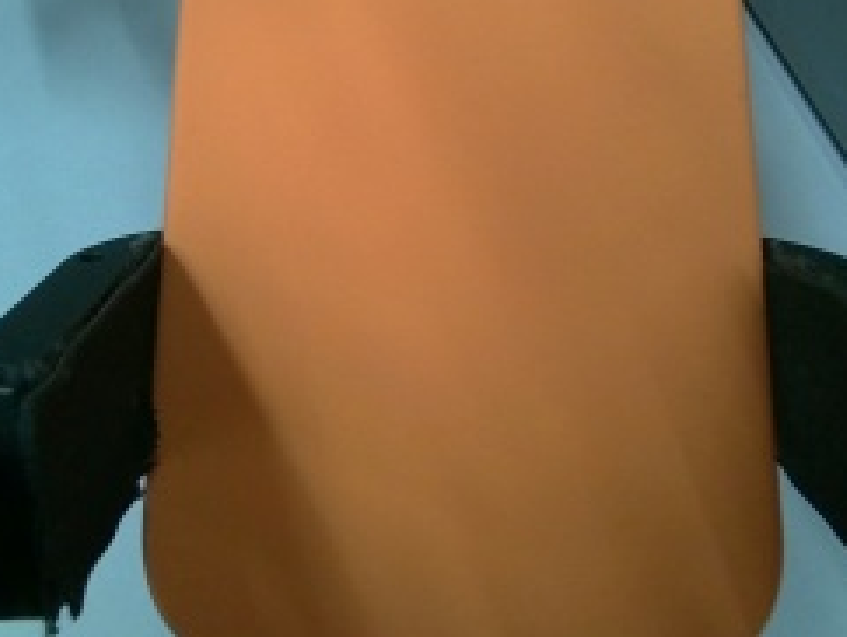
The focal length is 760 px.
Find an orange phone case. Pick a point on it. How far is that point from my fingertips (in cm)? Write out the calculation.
Where the fingertips would meet: at (440, 264), depth ≈ 11.2 cm
Orange phone case: at (467, 463), depth ≈ 7.7 cm
Forward = object depth − fingertip depth = 7.7 − 11.2 = -3.5 cm
Right of the fingertips ≈ 0.0 cm
Down from the fingertips ≈ 1.8 cm
Distance = √(forward² + right² + down²) = √((-3.5)² + 0.0² + 1.8²) = 3.9 cm
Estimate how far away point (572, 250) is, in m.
0.081
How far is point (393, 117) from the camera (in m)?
0.085
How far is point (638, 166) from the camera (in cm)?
8.3
